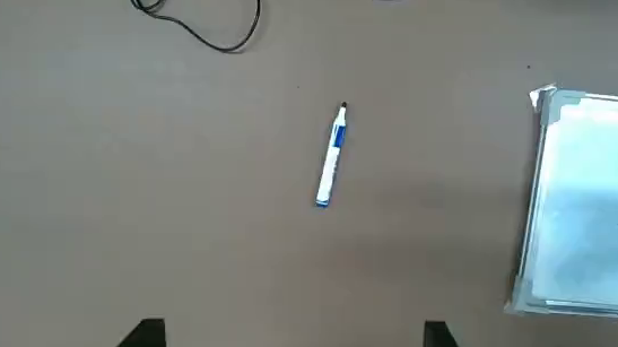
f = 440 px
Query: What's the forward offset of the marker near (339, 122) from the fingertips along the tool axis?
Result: 41.1 cm
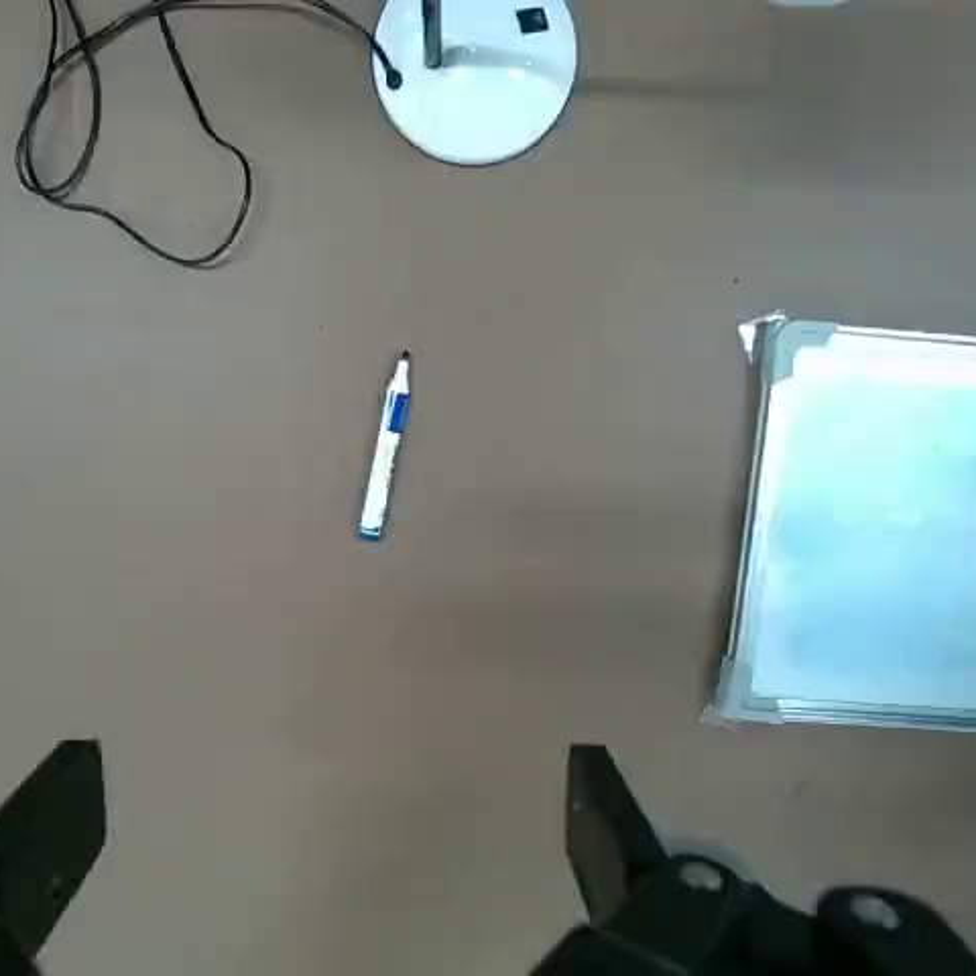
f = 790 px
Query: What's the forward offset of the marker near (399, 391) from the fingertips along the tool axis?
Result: 41.3 cm
